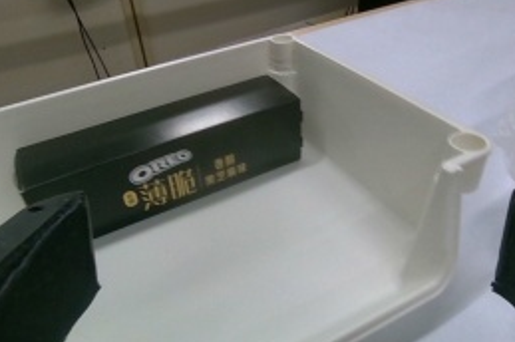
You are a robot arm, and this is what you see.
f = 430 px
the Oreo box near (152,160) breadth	2.8 inches
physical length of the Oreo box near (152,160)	7.2 inches
